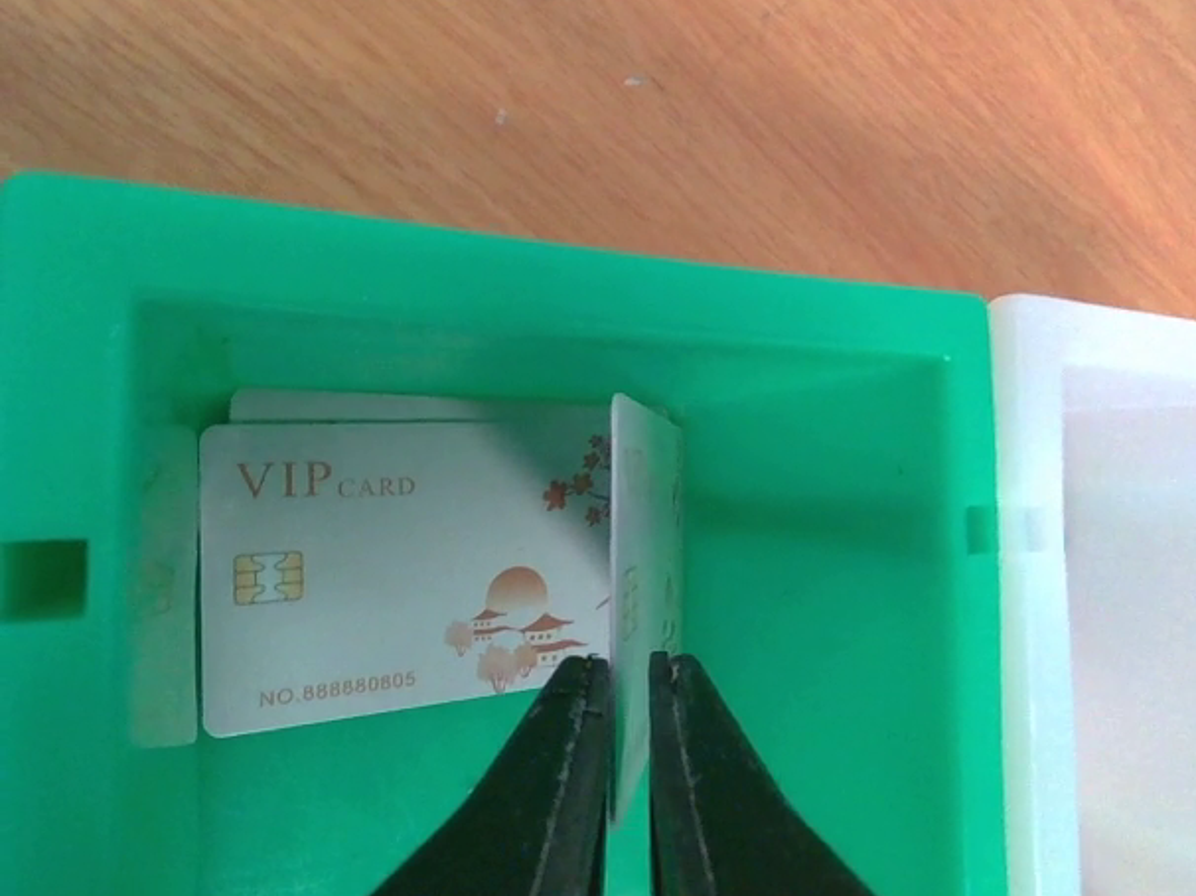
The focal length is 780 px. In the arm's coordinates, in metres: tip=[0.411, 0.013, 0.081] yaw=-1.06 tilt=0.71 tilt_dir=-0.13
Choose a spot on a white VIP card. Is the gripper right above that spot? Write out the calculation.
White VIP card: at (377, 571)
Spot straight below the gripper: (483, 623)
Error right in the picture ≈ -0.020 m
Error up in the picture ≈ 0.011 m
Picture right, in the arm's axes = (cos(yaw), sin(yaw)) = (cos(-1.06), sin(-1.06)) = (0.489, -0.872)
Picture up, in the arm's axes = (-sin(yaw), cos(yaw)) = (0.872, 0.489)
Move = error right * picture right + error up * picture up = -0.020 * (0.489, -0.872) + 0.011 * (0.872, 0.489) = (0.000, 0.023) m
New position = tip + move = (0.411, 0.013) + (0.000, 0.023) = (0.411, 0.036) m
Distance to move = sqrt(0.000^2 + 0.023^2) = 0.023 m
Lined up (within 0.02 m)? 0.023 >= 0.02, so no
